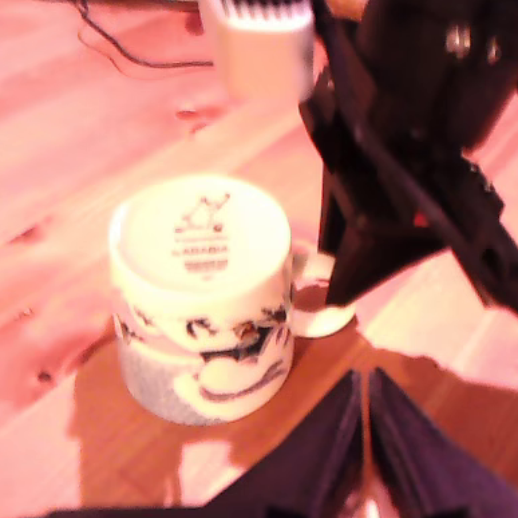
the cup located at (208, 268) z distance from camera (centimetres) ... 23.0
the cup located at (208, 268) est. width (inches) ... 4.2
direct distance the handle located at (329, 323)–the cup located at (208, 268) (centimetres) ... 9.7
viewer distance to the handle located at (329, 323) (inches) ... 12.3
